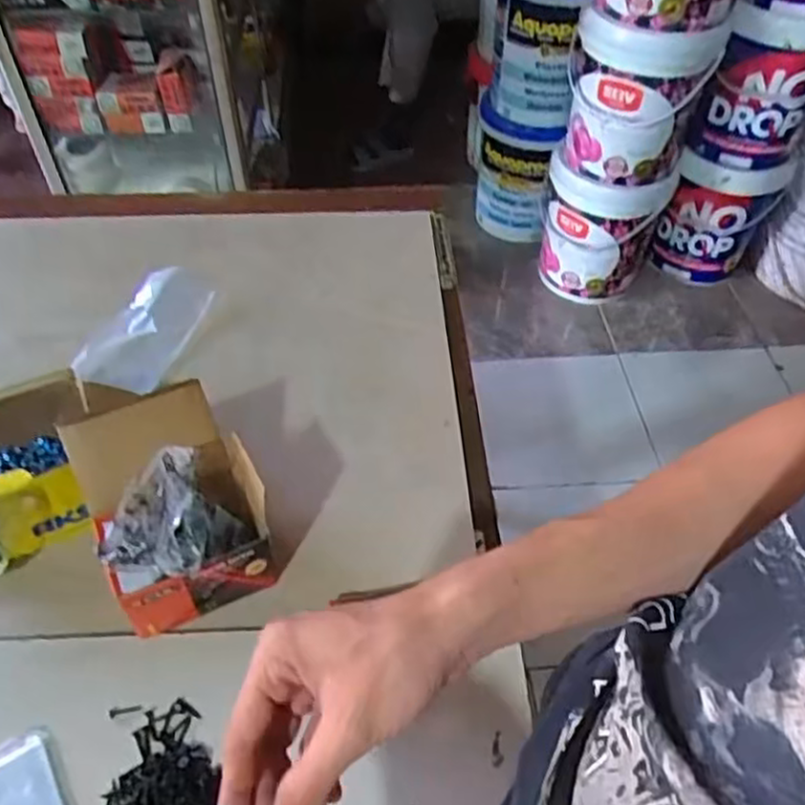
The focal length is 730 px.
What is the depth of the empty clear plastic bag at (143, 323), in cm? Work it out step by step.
Endpoints: (189, 270), (85, 382)
Real size ~ 17.9 cm
Apparent size = sqrt((189 - 85)**2 + (382 - 270)**2) = 153 px
Depth = focal length * real size / apparent size = 730 * 17.9 / 153 = 85.4 cm
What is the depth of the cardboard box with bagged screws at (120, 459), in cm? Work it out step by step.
Endpoints: (88, 389), (169, 631)
Real size ~ 21.2 cm
Apparent size = sqrt((169 - 88)**2 + (631 - 389)**2) = 255 px
Depth = focal length * real size / apparent size = 730 * 21.2 / 255 = 60.7 cm
